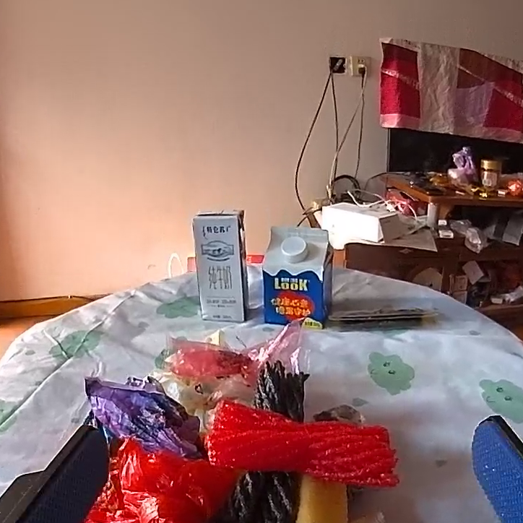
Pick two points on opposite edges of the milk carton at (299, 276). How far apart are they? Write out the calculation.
Physical span ≈ 7.8 cm
Opposite edges: (263, 275), (331, 277)
Span in the image = √((331 − 263)² + (277 − 275)²) = 68 px
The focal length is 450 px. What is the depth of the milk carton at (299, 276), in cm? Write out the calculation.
Depth = focal length × physical span ÷ span in the image = 450 × 7.8 ÷ 68 = 51.6 cm
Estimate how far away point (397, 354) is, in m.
0.453
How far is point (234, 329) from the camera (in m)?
0.514
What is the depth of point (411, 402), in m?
0.381
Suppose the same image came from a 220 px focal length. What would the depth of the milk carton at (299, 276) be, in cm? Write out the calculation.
Depth = focal length × physical span ÷ span in the image = 220 × 7.8 ÷ 68 = 25.2 cm
